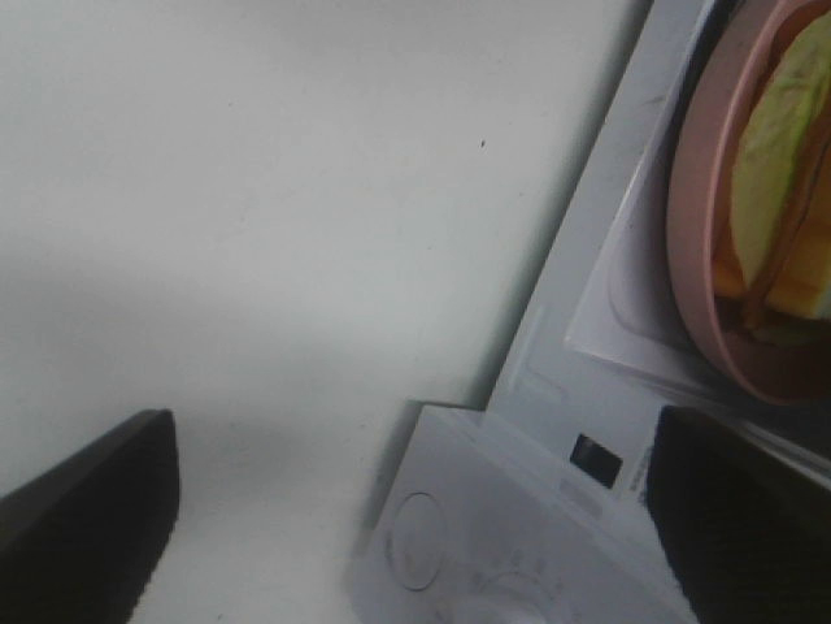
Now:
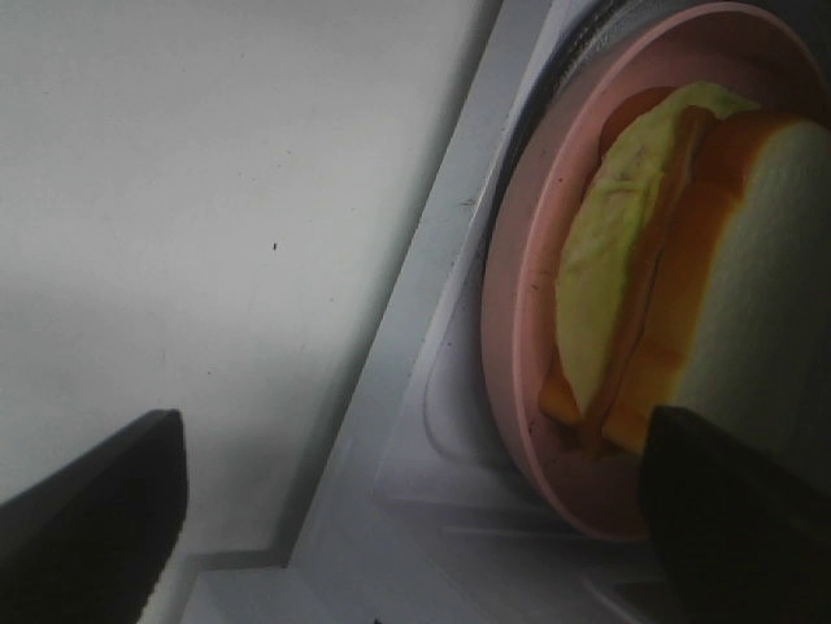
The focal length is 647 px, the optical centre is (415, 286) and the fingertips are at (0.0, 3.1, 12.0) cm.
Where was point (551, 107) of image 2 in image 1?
[741, 7]
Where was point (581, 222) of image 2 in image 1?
[758, 114]
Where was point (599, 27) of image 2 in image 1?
out of view
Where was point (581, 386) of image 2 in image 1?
[748, 262]
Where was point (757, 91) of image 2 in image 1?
out of view
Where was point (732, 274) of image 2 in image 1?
out of view
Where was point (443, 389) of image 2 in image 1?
[625, 269]
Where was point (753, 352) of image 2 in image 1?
out of view
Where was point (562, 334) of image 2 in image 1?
[736, 216]
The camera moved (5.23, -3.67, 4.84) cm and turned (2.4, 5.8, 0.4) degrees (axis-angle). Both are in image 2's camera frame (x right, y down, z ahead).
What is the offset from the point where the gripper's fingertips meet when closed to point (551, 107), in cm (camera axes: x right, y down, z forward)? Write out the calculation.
In image 1: (741, 7)
Lens distortion: small
Corrected for the turn = (741, 7) rotated by (-2.4, -5.8, -0.4) degrees = (656, 48)
Shift in x = 656 - 551 = 105 px
Pixels from centre = 656 - 415 = 241 px
Depth = (focal length * move right - pixels from centre * move ahead) / shift = (647 * 5.23 - 241 * 4.84) / 105 = (3383.81 - 1166.44) / 105 = 2217.37 / 105 = 21.1 cm
Right of the camera = (x - centre x) * depth / focal length = (551 - 415) * 21.1 / 647 = 4.4 cm
Down from the camera = (y - centre y) * depth / focal length = (107 - 286) * 21.1 / 647 = -5.8 cm
Offset = (right, down, depth) - fingertips = (4.4, -5.8, 21.1) - (0.0, 3.1, 12.0) = (4.4, -8.9, 9.1) cm
Between the fingers? no
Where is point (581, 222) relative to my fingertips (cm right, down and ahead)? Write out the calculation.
In image 1: (758, 114)
Lens distortion: small
Corrected for the turn = (758, 114) rotated by (-2.4, -5.8, -0.4) degrees = (674, 148)
Shift in x = 674 - 581 = 93 px
Pixels from centre = 674 - 415 = 259 px
Depth = (focal length * move right - pixels from centre * move ahead) / shift = (647 * 5.23 - 259 * 4.84) / 93 = (3383.81 - 1253.56) / 93 = 2130.25 / 93 = 22.9 cm
Right of the camera = (x - centre x) * depth / focal length = (581 - 415) * 22.9 / 647 = 5.9 cm
Down from the camera = (y - centre y) * depth / focal length = (222 - 286) * 22.9 / 647 = -2.3 cm
Offset = (right, down, depth) - fingertips = (5.9, -2.3, 22.9) - (0.0, 3.1, 12.0) = (5.9, -5.4, 10.9) cm
Between the fingers? no
